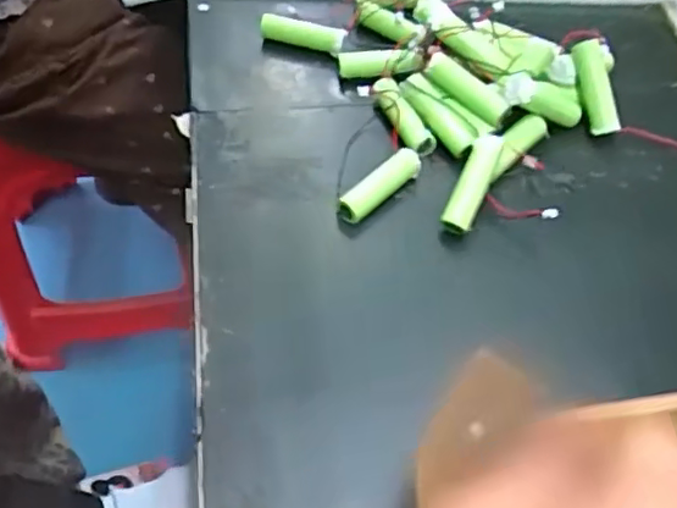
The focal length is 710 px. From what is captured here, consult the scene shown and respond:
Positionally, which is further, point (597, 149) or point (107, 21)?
point (107, 21)

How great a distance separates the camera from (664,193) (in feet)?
1.268

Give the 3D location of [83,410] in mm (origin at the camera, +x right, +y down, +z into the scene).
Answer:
(-417, 256, 1169)

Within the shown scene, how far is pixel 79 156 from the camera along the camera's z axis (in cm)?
75.3

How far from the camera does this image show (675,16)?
0.477 metres

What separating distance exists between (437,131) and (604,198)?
3.73 inches

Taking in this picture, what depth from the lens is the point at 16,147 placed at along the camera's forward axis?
806 millimetres

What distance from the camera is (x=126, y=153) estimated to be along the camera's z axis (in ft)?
2.393

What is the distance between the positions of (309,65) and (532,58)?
0.423 feet

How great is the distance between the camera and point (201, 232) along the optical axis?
0.348 metres

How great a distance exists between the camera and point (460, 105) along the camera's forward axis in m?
0.389

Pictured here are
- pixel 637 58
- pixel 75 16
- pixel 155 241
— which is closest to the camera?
pixel 637 58

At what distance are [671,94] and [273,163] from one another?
244mm

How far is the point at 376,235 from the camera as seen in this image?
362 millimetres

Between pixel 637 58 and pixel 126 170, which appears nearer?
pixel 637 58

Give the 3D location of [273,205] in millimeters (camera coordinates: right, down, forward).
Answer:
(-33, -24, 362)

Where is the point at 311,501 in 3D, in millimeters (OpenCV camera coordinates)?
(-11, 98, 283)

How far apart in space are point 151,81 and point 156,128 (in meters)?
0.046

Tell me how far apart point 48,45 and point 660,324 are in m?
0.580

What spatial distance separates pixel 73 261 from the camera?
1.360 metres

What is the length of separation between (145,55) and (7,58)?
12.6cm

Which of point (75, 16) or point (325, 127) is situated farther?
point (75, 16)

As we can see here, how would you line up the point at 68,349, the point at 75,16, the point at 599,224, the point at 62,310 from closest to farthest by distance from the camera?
the point at 599,224 → the point at 75,16 → the point at 62,310 → the point at 68,349
